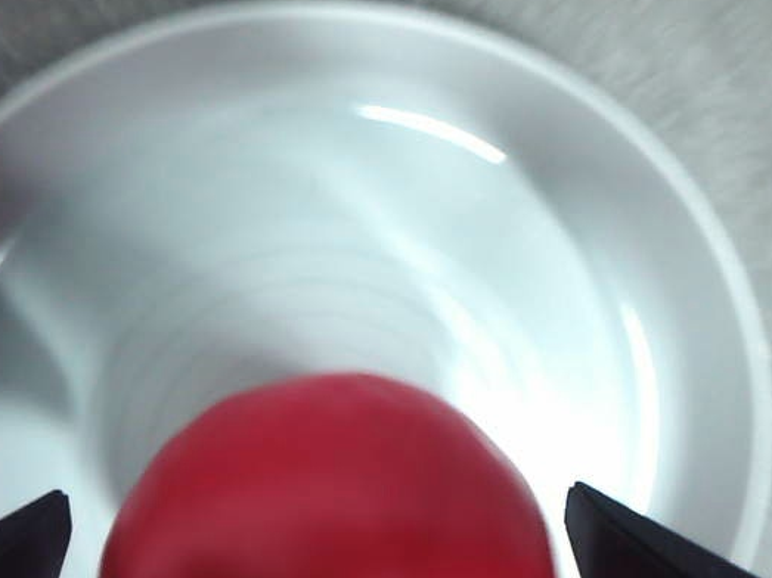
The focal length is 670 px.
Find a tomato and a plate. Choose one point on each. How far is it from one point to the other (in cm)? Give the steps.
Tomato: at (325, 543), depth ≈ 9.0 cm
Plate: at (664, 241), depth ≈ 13.3 cm
Difference in the image plane ≈ 8.2 cm
Depth difference = 13.3 - 9.0 = 4.3 cm
Total distance = √(difference in the image plane² + depth difference²) = √(8.2² + 4.3²) = 9.3 cm
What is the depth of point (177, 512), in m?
0.10
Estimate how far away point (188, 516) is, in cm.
9.7
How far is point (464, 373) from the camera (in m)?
0.15
